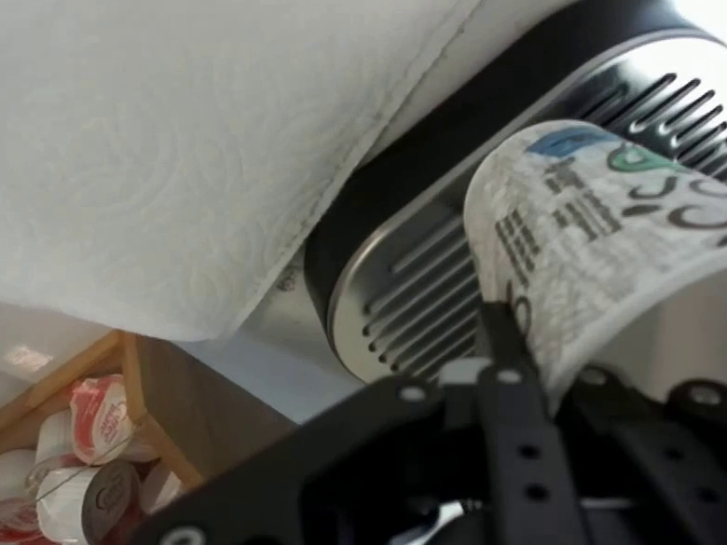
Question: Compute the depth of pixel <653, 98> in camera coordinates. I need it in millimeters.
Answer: 249 mm.

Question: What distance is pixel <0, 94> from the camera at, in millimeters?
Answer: 209 mm.

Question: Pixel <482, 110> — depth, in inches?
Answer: 9.8 in.

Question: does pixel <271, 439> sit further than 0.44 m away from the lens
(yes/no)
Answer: No.

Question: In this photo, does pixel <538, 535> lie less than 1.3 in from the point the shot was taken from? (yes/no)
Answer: No.

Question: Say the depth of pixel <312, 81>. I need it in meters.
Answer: 0.239 m.

